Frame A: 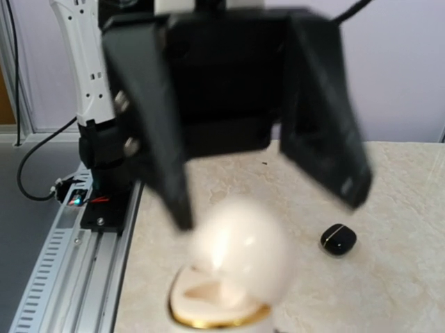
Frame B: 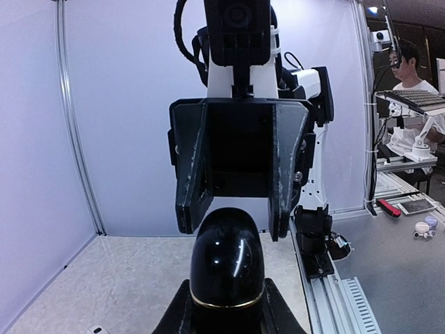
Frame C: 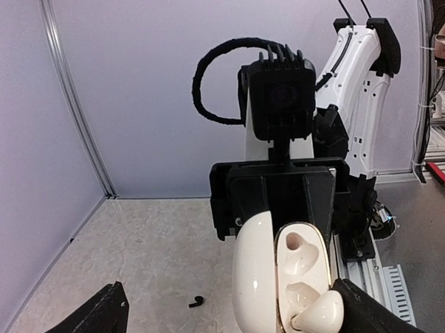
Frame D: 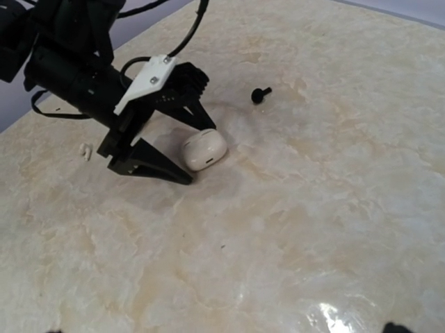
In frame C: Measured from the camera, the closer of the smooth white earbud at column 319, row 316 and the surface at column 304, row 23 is the smooth white earbud at column 319, row 316.
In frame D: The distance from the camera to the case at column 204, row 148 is 38.2 centimeters.
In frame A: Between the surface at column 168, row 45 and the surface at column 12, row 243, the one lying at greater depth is the surface at column 12, row 243.
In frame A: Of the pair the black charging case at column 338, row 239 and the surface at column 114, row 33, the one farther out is the black charging case at column 338, row 239.
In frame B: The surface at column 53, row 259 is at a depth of 62.9 centimeters.
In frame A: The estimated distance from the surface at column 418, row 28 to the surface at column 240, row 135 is 70.4 centimeters.
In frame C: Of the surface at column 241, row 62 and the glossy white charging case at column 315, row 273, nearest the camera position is the glossy white charging case at column 315, row 273.
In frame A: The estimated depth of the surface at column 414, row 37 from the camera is 67.5 centimeters.
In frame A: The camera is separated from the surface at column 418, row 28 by 66.3 centimeters.
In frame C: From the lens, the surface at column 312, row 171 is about 15.9 centimeters away.
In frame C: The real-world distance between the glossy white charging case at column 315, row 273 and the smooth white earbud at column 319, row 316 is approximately 2.1 centimeters.
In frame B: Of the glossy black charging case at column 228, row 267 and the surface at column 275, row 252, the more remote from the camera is the surface at column 275, row 252.
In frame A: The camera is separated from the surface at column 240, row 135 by 16.6 centimeters.
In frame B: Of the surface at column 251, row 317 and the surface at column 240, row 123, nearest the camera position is the surface at column 251, row 317.
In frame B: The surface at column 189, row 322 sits 6.2 centimeters from the camera.
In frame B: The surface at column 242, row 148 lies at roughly 15.6 centimeters from the camera.
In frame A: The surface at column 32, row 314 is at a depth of 39.9 centimeters.
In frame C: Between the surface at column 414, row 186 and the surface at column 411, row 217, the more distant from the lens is the surface at column 414, row 186.
